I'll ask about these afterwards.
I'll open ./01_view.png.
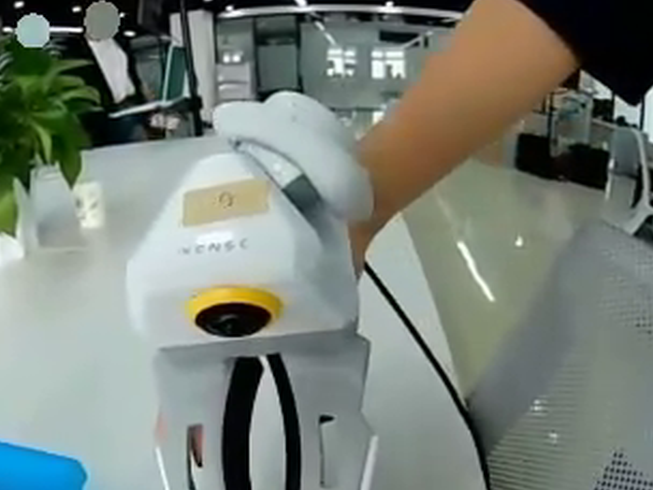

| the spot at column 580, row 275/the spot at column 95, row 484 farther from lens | the spot at column 580, row 275 |
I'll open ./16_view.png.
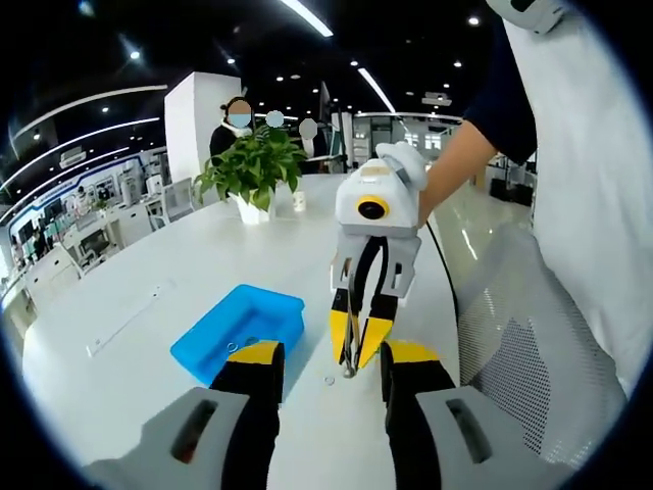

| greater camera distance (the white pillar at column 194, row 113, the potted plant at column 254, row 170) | the white pillar |
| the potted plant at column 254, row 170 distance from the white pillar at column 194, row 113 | 116.2 in |
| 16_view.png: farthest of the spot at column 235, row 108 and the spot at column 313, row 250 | the spot at column 235, row 108 |
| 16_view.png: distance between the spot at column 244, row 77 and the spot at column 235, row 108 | 104.0 in |
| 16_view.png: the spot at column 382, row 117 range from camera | 198.5 in |
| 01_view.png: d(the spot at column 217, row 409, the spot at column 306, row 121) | 4.3 in |
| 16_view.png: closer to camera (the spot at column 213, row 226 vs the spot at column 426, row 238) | the spot at column 426, row 238 |
